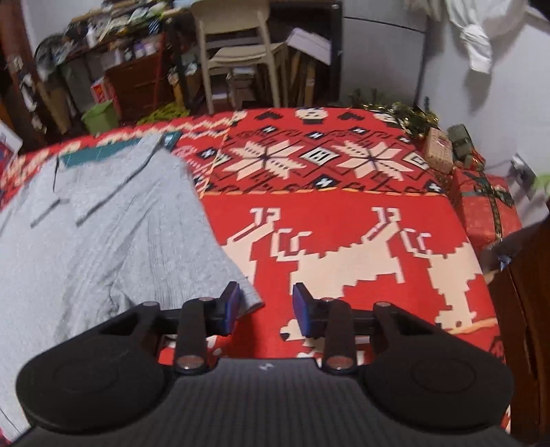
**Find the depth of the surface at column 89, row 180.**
281 millimeters

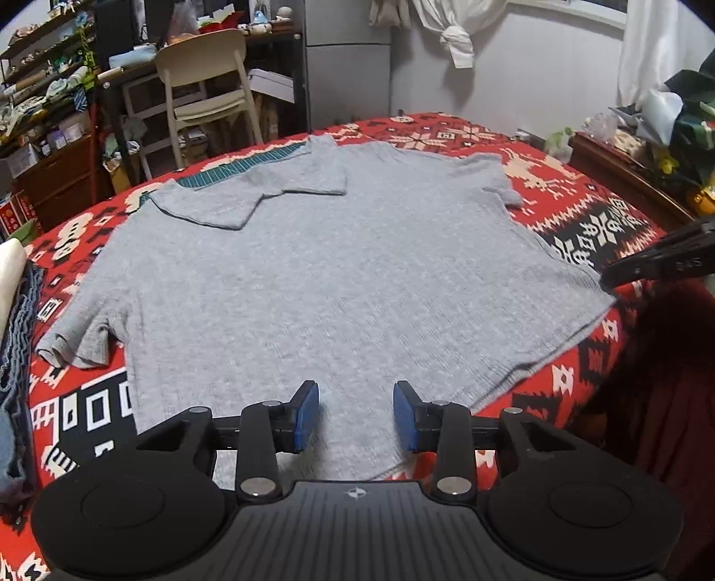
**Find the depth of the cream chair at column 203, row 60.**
842 millimeters

